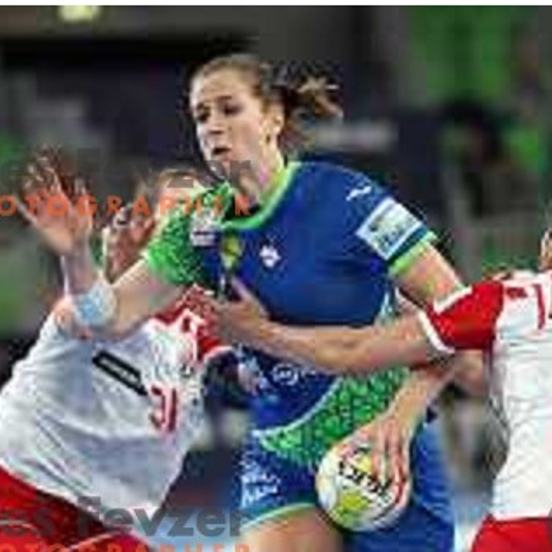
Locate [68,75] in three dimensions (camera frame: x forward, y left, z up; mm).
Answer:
(25017, 1954, 1888)

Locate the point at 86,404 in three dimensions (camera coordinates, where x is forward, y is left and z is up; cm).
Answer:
(753, 54, -37)

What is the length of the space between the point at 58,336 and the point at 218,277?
0.56 meters

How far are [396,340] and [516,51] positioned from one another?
18.0m

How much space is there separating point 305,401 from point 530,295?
942mm

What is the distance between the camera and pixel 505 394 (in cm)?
646

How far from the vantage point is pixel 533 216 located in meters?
20.5

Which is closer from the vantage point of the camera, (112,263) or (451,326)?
(451,326)

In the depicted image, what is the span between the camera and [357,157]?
68.8ft

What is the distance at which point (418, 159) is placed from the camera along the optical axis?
69.9 ft

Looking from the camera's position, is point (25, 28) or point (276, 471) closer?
point (276, 471)

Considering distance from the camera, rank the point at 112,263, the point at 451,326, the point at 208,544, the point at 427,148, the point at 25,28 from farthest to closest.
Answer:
the point at 25,28 > the point at 427,148 > the point at 208,544 > the point at 112,263 > the point at 451,326

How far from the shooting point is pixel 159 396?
24.7 ft

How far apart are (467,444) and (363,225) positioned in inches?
512

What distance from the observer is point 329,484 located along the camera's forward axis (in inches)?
269

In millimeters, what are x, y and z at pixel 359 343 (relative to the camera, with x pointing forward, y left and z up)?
(6644, -209, -170)

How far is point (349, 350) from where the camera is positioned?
664 cm

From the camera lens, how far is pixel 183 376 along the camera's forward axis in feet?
24.9

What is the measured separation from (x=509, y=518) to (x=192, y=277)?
1358 mm

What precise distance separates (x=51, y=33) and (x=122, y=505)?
18729mm

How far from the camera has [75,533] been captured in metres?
7.57

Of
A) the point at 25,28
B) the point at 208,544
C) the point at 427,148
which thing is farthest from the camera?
the point at 25,28

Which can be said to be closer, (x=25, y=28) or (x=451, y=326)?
(x=451, y=326)
